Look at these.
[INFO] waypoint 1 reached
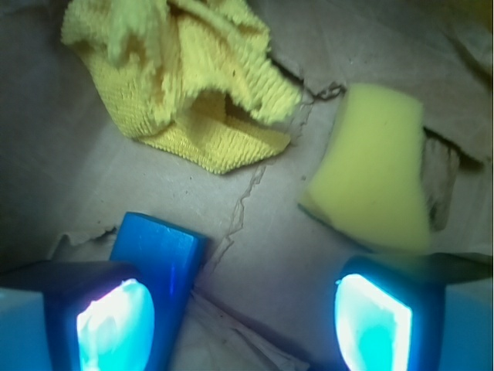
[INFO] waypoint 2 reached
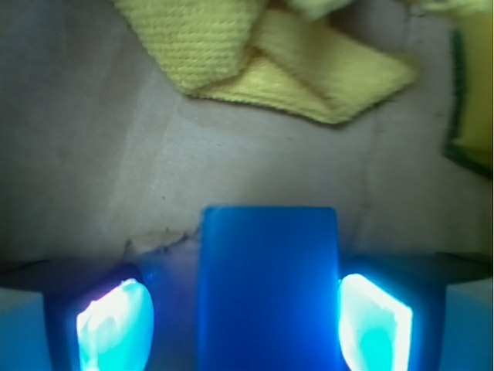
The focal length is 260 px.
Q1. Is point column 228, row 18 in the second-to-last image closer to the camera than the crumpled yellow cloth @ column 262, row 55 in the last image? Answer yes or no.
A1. No

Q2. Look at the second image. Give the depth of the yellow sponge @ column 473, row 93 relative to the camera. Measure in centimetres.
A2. 6.5 centimetres

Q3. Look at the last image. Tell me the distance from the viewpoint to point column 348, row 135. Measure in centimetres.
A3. 7.3 centimetres

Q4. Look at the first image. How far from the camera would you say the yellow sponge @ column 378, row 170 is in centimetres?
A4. 8.0 centimetres

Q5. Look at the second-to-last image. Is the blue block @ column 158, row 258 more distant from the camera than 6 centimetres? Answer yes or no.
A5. Yes

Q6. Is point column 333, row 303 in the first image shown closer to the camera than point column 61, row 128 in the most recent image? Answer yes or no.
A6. No

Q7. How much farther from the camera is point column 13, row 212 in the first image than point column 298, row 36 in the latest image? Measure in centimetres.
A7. 3.9 centimetres

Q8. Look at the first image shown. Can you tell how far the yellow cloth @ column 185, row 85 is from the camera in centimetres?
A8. 7.2 centimetres

